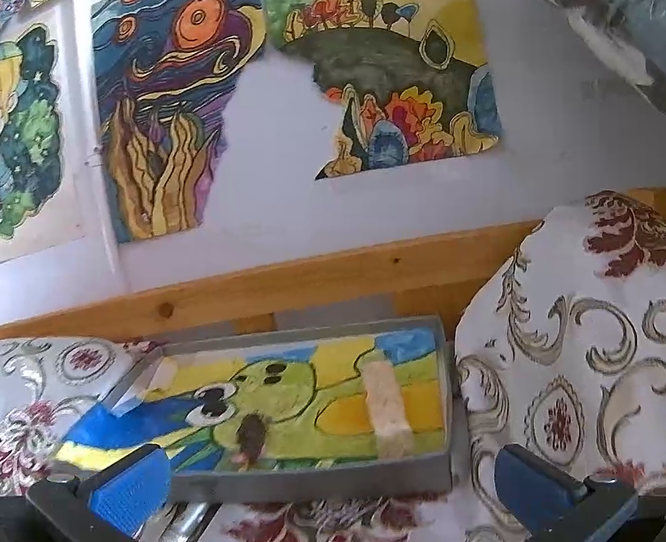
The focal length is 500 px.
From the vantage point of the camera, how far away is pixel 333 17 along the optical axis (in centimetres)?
58.0

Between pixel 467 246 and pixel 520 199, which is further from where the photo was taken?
pixel 520 199

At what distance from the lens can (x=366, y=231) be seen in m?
0.622

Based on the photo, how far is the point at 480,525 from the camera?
27.1cm

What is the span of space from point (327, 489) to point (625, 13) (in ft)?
1.469

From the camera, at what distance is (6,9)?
23.62 inches

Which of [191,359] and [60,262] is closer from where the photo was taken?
[191,359]

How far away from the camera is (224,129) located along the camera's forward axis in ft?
2.032

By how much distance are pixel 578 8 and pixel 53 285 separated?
0.762 m

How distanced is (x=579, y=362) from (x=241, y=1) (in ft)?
1.901

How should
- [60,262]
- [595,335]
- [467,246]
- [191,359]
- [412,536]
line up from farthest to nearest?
[60,262] → [191,359] → [467,246] → [595,335] → [412,536]

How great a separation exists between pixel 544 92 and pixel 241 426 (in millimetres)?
528

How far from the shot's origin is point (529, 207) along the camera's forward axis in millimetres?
596

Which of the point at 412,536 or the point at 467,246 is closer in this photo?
the point at 412,536

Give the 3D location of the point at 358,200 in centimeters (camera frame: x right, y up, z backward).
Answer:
(3.1, 8.7, -61.8)

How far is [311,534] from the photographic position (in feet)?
1.003

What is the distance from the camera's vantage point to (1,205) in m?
0.662

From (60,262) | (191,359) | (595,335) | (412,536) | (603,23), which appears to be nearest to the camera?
(412,536)

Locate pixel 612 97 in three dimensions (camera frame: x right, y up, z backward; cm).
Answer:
(36.1, 23.6, -55.8)

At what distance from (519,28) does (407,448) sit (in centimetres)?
52.5

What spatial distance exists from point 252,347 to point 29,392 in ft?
0.873

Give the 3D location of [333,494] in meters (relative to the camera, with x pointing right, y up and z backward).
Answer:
(0.000, -0.155, -0.326)

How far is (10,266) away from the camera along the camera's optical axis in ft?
2.223
